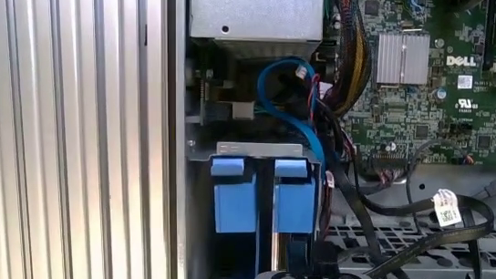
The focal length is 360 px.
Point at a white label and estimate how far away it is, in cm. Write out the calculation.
Location: (448, 208)
Edge pixels: (434, 210), (458, 204)
Size in pixels = √((458 - 434)² + (210 - 204)²) = 25 px
True size ≈ 1.5 cm
Distance from the camera = focal length × true size / size in pixels = 360 × 1.5 / 25 = 21.6 cm
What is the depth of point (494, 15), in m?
0.301
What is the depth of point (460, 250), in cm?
28.8
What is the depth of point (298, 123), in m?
0.235
